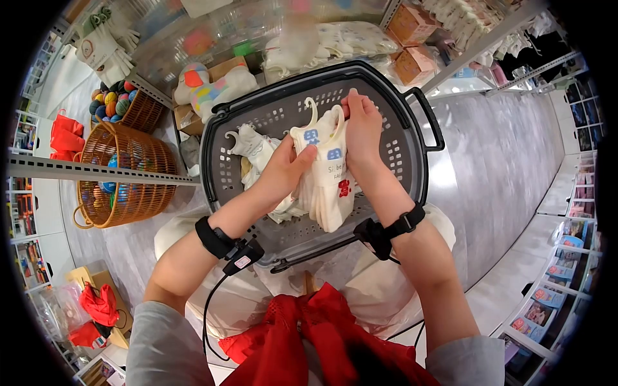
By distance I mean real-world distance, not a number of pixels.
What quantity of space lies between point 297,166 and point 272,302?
0.277 metres

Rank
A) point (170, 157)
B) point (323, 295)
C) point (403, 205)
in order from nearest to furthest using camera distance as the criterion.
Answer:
point (403, 205), point (323, 295), point (170, 157)

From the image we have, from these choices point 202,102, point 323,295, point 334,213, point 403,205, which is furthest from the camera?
point 202,102

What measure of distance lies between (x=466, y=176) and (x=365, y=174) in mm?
957

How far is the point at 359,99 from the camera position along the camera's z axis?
0.255 meters

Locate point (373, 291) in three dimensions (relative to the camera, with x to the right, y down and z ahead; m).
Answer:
(0.127, 0.207, 0.340)

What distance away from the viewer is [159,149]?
484 millimetres

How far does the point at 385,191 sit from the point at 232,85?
0.434 m

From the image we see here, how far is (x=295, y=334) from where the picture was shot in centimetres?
26.2

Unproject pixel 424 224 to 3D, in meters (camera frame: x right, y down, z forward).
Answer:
(0.162, 0.052, 0.241)

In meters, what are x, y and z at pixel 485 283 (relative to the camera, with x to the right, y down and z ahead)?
(1.081, 0.587, 0.737)

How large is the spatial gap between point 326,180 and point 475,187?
1063 mm

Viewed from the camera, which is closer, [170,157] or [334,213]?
[334,213]

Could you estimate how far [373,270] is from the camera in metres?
0.357

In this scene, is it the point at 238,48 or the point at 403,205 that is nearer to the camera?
the point at 403,205

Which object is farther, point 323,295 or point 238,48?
point 238,48

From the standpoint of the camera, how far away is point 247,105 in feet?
1.283

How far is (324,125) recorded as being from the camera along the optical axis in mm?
287

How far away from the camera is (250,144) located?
49.6 centimetres

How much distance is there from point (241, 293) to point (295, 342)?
148 millimetres

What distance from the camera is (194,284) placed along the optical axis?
0.728 feet

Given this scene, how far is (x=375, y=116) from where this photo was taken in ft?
0.829

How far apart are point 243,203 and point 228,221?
33mm
